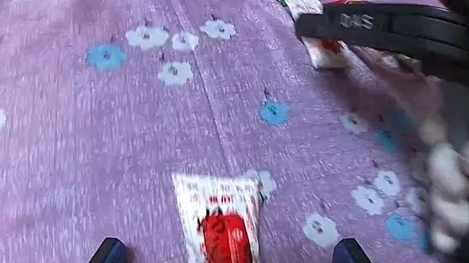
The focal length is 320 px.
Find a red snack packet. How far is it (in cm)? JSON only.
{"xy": [225, 241], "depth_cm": 13.5}
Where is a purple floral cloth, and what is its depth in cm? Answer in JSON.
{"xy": [117, 56], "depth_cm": 17.4}
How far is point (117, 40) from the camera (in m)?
0.181
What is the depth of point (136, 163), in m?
0.145
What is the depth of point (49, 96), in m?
0.148
